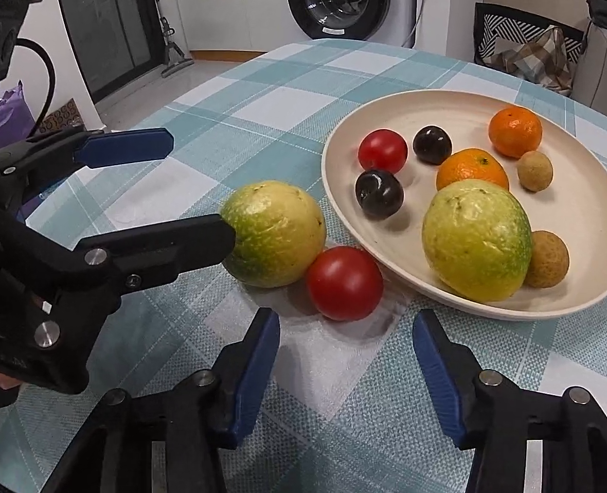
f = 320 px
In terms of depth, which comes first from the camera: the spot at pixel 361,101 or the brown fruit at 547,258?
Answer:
The brown fruit at 547,258 sits closer.
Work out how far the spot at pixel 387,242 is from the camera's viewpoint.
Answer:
The camera is 15.7 cm from the spot at pixel 387,242.
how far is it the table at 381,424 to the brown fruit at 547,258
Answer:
Looks like 10.1 cm.
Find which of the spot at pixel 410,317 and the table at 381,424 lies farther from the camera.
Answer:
That's the spot at pixel 410,317.
